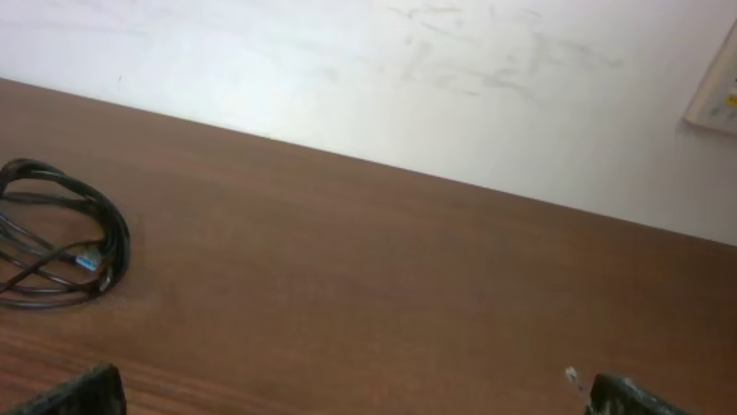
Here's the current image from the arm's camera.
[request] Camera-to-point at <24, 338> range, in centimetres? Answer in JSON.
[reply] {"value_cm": 28.3}
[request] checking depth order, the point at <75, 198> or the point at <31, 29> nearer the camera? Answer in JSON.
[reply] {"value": "point at <75, 198>"}
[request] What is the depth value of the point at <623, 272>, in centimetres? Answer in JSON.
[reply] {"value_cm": 51.4}
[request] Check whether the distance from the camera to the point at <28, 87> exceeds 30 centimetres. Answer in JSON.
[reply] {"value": true}
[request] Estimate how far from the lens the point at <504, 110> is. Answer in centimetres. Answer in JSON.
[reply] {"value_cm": 59.2}
